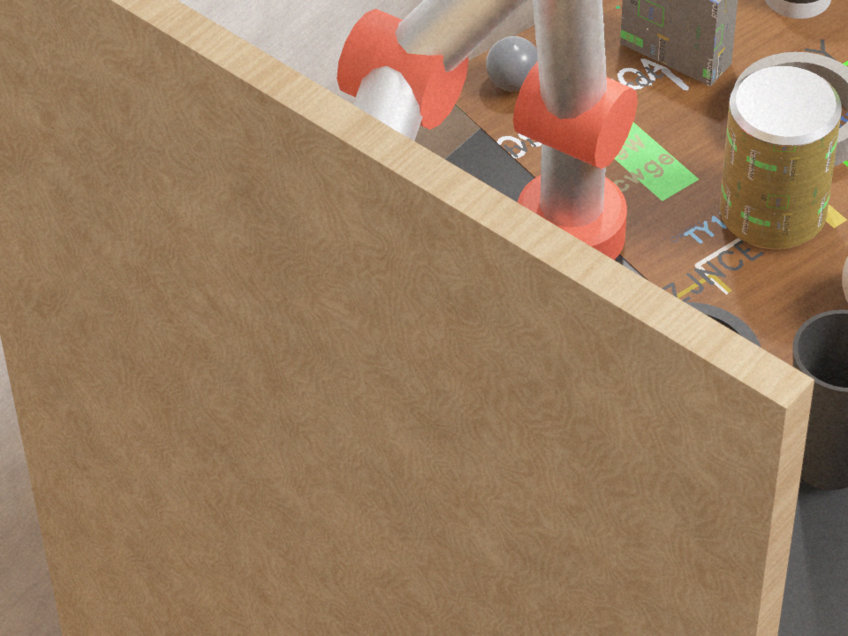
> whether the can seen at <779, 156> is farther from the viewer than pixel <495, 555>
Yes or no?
yes
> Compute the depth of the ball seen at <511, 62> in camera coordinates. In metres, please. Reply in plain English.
About 1.95 meters.
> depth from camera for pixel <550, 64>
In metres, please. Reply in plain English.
I'd say 1.73 meters.
